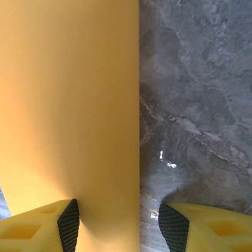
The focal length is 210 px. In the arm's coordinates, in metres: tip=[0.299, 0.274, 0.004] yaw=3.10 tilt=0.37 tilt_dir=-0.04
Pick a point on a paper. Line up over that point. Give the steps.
Paper: pixel (55, 94)
Going straight down, the gripper lands at: (124, 206)
Error right in the picture ≈ -0.026 m
Error up in the picture ≈ 0.049 m
Picture right, in the arm's axes = (cos(yaw), sin(yaw)) = (cos(3.10), sin(3.10)) = (-0.999, 0.042)
Picture up, in the arm's axes = (-sin(yaw), cos(yaw)) = (-0.042, -0.999)
Move = error right · picture right + error up · picture up = -0.026 · (-0.999, 0.042) + 0.049 · (-0.042, -0.999) = (0.024, -0.050) m
Target = tip + move = (0.299, 0.274) + (0.024, -0.050) = (0.323, 0.224) m
Distance to move = √(0.024² + (-0.050)²) = 0.055 m
Lined up before the move (within 0.02 m)? 0.055 ≥ 0.02, so no
